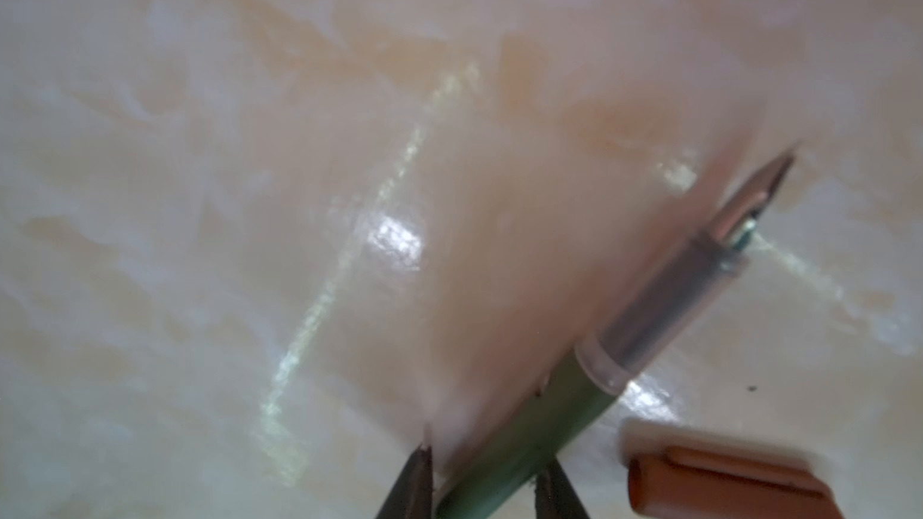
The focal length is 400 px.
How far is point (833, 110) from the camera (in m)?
0.061
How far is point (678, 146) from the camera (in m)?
0.066
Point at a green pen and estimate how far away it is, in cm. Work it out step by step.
Location: (612, 355)
Edges: (588, 335), (632, 378)
Span in the image = sqrt((632 - 588)^2 + (378 - 335)^2) = 62 px
Real span: about 1.3 cm
Distance from the camera = focal length * real span / span in the image = 400 * 1.3 / 62 = 8.4 cm
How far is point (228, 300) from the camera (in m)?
0.089
